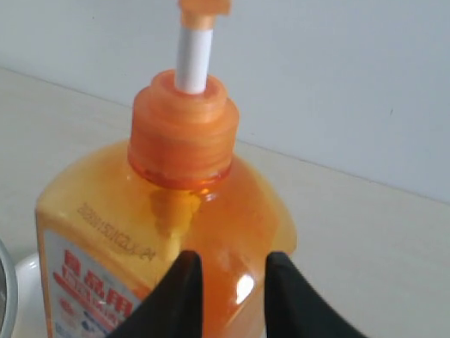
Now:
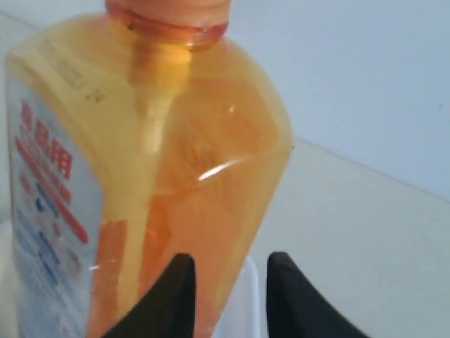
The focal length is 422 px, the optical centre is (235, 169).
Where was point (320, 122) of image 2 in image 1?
[291, 138]
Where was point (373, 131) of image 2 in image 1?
[338, 142]
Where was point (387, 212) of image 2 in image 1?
[357, 214]
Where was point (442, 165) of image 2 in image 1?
[402, 166]
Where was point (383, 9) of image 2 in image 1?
[333, 38]
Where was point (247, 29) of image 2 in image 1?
[216, 62]
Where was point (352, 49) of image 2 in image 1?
[310, 73]
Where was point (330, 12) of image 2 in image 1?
[287, 43]
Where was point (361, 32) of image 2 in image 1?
[316, 58]
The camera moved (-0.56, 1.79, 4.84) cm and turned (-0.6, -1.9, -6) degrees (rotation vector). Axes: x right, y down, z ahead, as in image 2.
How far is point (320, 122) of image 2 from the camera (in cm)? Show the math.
In image 1: (291, 138)
Lens distortion: small
With the camera's turn undone = (291, 138) rotated by (0.6, 1.9, 6) degrees = (309, 140)
Disparity in y = 140 − 122 = 18 px
Pixels from centre = 140 − 169 = -29 px
Depth = (focal length × move down − pixels from centre × move ahead) ÷ disparity = (422 × 1.79 − (-29) × 4.84) ÷ 18 = (755.38 − (-140.36)) ÷ 18 = 895.74 ÷ 18 = 49.8 cm
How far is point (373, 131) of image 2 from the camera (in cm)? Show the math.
In image 1: (338, 142)
Lens distortion: small
With the camera's turn undone = (338, 142) rotated by (0.6, 1.9, 6) degrees = (356, 149)
Disparity in y = 149 − 131 = 18 px
Pixels from centre = 149 − 169 = -20 px
Depth = (focal length × move down − pixels from centre × move ahead) ÷ disparity = (422 × 1.79 − (-20) × 4.84) ÷ 18 = (755.38 − (-96.8)) ÷ 18 = 852.18 ÷ 18 = 47.3 cm
